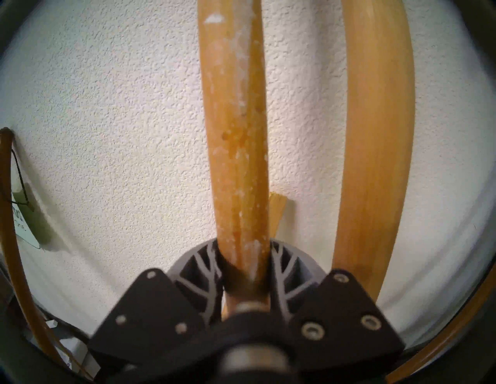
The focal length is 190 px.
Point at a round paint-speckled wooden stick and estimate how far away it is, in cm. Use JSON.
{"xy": [229, 26], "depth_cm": 6.0}
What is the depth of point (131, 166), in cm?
17.7
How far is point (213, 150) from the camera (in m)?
0.076
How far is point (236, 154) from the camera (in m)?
0.075
